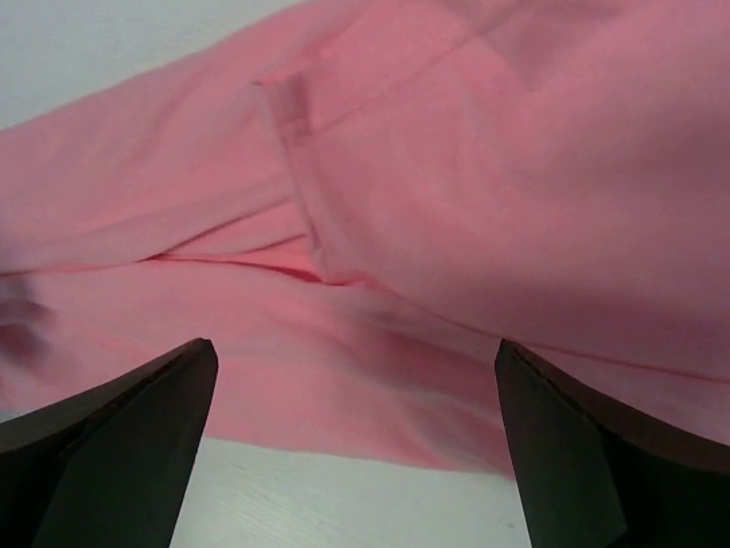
distance camera to the spot at (165, 408)	114 millimeters
distance camera to the spot at (523, 285)	189 millimeters
distance camera to the spot at (570, 8)	160 millimeters
distance camera to the spot at (310, 274)	240 millimeters
distance camera to the spot at (576, 243)	176 millimeters
distance camera to the spot at (257, 385)	276 millimeters
